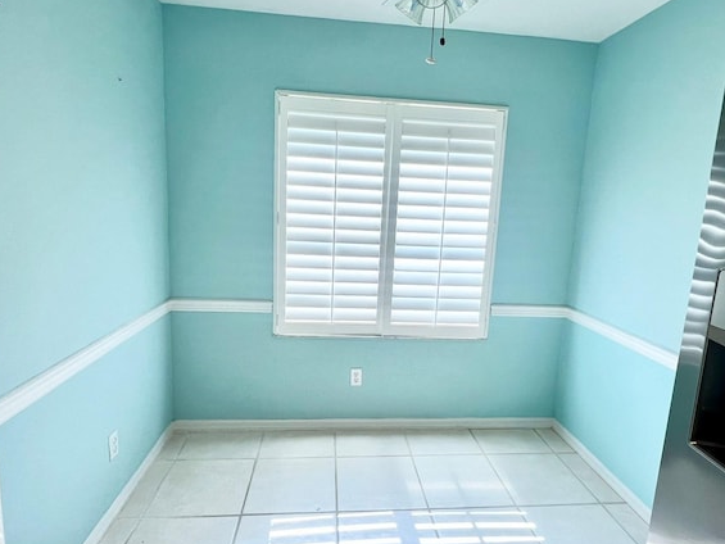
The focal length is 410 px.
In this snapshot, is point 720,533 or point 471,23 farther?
point 471,23

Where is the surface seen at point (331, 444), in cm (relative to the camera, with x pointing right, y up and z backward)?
(-18, -104, -246)

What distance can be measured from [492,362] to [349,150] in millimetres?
1600

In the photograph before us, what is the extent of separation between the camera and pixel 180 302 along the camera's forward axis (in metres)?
2.43

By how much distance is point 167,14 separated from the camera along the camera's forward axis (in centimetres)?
219

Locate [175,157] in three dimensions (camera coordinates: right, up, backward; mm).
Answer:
(-1042, 641, -2315)

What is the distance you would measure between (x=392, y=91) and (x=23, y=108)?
66.5 inches

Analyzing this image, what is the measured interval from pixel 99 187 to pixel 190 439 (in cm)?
157

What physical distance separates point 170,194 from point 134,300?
0.68m

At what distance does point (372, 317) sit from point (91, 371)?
143cm

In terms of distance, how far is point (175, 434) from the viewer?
8.31 ft

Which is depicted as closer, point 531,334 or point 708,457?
point 708,457

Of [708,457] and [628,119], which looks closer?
[708,457]

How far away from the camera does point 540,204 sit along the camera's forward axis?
248cm

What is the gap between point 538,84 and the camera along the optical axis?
2.38 m

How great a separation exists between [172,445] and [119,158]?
5.33ft

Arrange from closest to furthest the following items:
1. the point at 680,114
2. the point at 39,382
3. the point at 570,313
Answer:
the point at 39,382
the point at 680,114
the point at 570,313

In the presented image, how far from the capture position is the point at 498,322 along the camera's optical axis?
258 centimetres

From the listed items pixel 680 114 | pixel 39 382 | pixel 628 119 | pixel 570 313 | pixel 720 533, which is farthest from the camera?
pixel 570 313

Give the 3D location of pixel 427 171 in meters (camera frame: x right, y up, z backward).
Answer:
(0.39, 0.59, -2.37)

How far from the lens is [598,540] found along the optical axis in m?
1.76

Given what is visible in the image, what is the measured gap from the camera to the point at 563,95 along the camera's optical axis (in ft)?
7.86

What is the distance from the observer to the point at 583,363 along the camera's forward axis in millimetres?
2424
